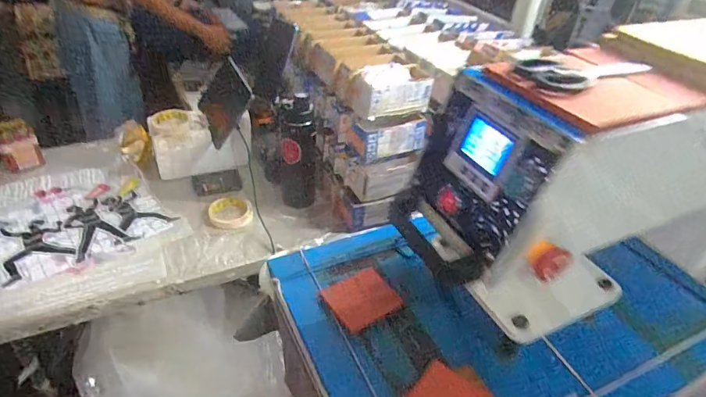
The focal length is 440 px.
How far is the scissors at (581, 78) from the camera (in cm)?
43.6
